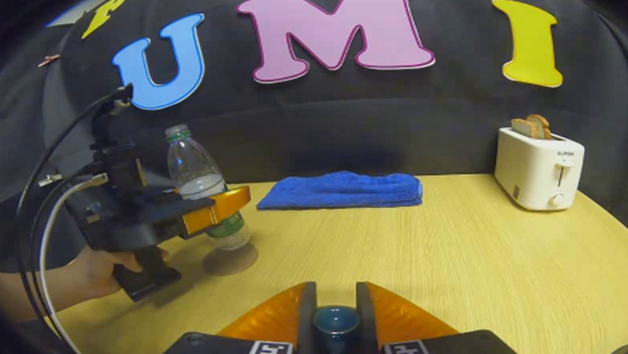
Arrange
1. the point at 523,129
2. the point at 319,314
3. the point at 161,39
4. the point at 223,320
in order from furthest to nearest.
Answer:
the point at 161,39, the point at 523,129, the point at 223,320, the point at 319,314

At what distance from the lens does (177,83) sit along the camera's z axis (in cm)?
58.2

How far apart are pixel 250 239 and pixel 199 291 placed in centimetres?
16.1

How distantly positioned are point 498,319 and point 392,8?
62.6 cm

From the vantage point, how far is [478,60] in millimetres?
419

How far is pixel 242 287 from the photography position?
0.333 meters

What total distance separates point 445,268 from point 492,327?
12.6cm

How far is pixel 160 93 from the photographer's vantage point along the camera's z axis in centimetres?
58.3

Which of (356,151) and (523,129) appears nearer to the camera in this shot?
(523,129)

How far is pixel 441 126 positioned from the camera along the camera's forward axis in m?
0.533

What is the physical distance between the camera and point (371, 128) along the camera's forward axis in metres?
0.571

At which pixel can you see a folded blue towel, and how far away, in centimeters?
(342, 189), 57.3 centimeters

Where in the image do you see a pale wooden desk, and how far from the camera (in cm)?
(461,260), 30.6 cm

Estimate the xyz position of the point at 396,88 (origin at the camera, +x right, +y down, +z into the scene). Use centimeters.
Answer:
(17.5, -22.3, 50.7)

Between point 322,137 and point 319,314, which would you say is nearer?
point 319,314

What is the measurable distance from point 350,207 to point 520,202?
0.368m

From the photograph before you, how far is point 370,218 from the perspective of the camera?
18.80 inches

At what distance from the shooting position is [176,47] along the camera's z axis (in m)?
0.525

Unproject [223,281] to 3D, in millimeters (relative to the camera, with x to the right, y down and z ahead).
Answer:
(-146, 181, 350)

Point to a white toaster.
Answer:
(539, 168)
